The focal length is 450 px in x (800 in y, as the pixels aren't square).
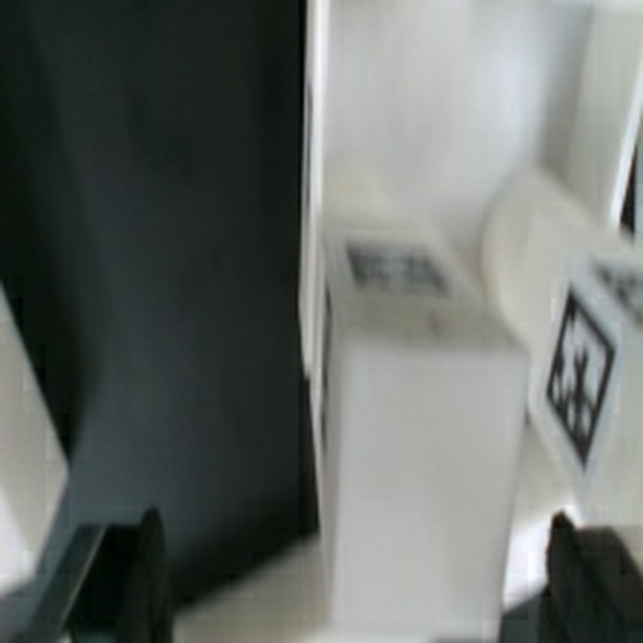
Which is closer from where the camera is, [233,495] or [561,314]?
[561,314]

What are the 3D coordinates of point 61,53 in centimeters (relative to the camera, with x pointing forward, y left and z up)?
(14.4, 8.4, 4.7)

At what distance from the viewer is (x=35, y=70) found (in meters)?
0.144

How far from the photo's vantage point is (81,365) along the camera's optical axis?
17.1 centimetres

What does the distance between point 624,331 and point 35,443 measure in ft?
0.612

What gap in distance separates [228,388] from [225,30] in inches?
3.00

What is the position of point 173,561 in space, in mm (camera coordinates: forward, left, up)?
(197, 66, -60)

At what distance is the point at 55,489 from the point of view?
0.563 ft

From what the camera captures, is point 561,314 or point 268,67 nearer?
point 561,314

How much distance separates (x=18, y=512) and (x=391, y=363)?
5.56 inches

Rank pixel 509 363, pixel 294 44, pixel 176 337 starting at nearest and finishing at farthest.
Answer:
pixel 509 363 < pixel 294 44 < pixel 176 337

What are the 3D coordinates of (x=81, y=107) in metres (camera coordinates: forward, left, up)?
(0.149, 0.080, 0.038)

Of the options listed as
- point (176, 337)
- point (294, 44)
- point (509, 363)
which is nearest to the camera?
point (509, 363)

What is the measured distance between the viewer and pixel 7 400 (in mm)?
154

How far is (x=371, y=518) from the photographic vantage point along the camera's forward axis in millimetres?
74

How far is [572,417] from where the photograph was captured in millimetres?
123

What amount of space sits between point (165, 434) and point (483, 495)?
0.141 meters

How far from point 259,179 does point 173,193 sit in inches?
1.18

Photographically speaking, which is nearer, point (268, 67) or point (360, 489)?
point (360, 489)

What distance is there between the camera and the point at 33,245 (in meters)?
0.158

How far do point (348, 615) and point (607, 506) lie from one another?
0.071m

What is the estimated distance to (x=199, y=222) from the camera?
0.163m

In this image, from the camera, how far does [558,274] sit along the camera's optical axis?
13.2 centimetres
